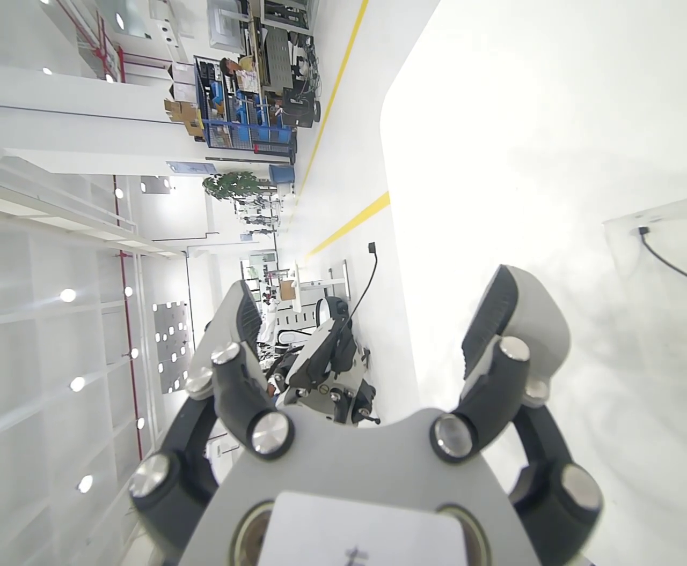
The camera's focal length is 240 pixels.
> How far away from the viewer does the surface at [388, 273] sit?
6.3 ft
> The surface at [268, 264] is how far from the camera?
19.8 ft
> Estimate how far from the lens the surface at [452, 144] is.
1.0 ft
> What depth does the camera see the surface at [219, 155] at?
14.6 ft
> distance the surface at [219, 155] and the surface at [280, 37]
7.5 ft
